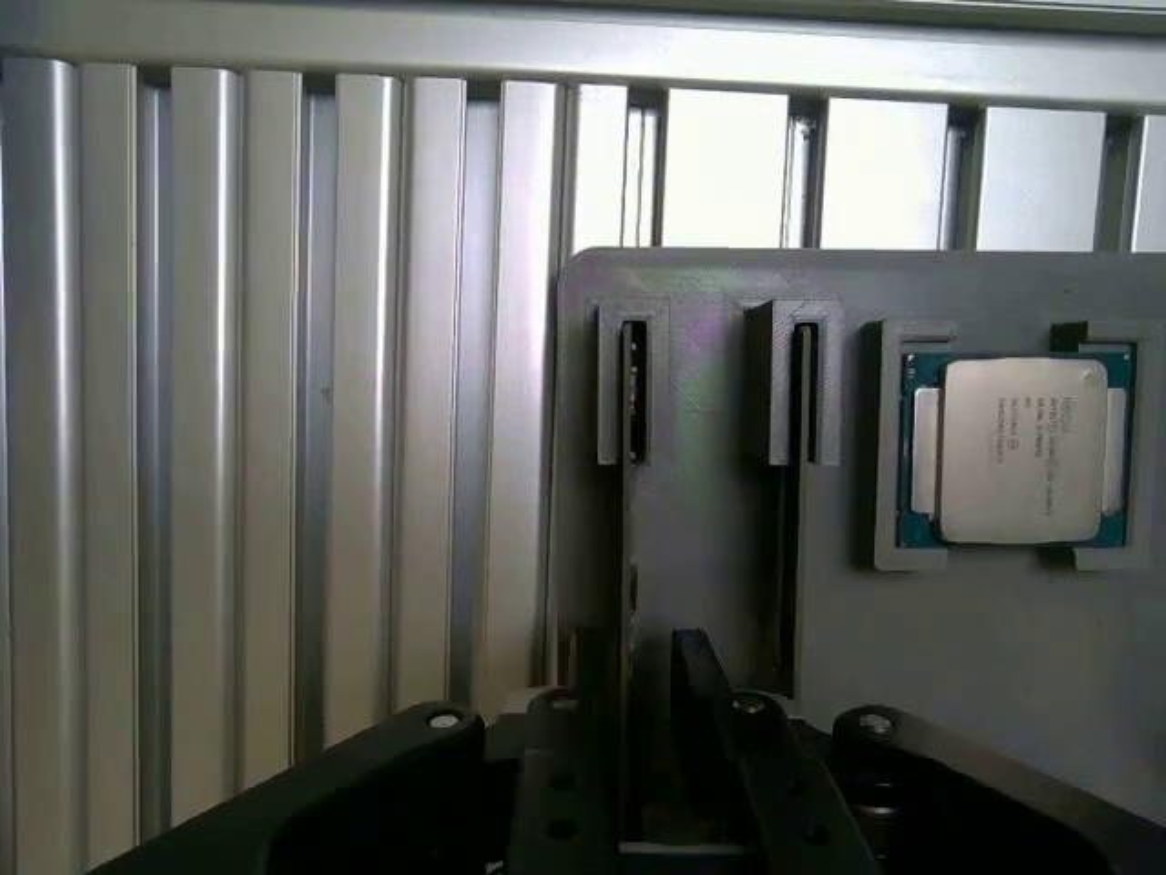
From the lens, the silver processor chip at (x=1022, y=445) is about 16 centimetres away.
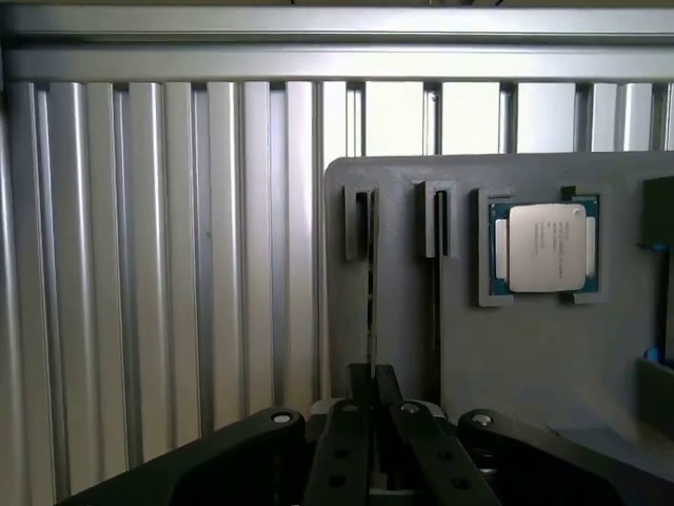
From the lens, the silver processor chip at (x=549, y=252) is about 19 centimetres away.
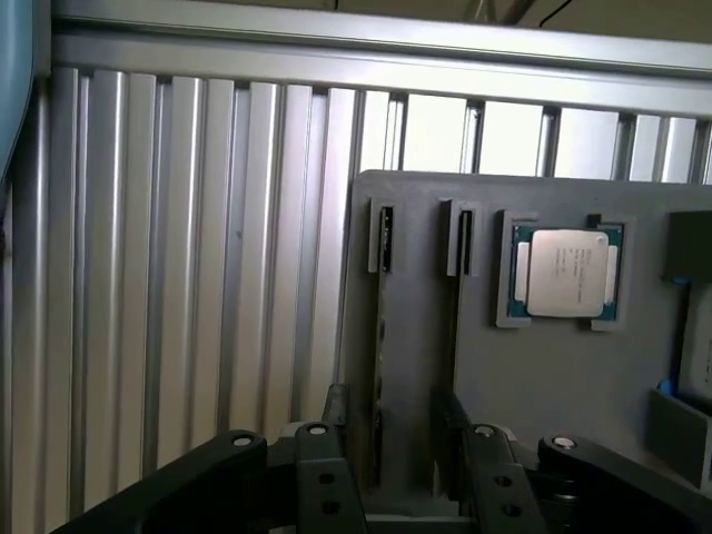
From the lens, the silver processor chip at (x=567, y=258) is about 21 centimetres away.
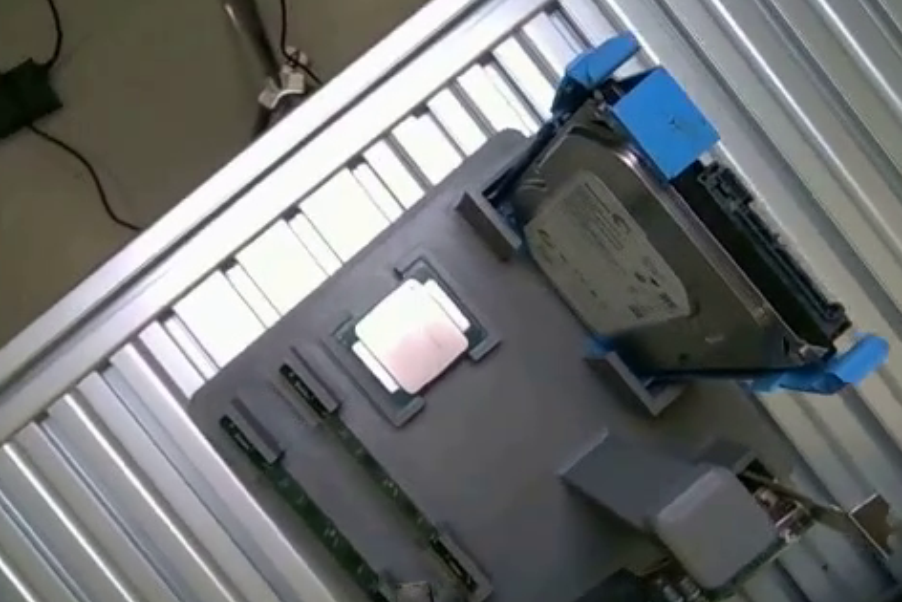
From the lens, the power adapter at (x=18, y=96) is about 120 centimetres away.
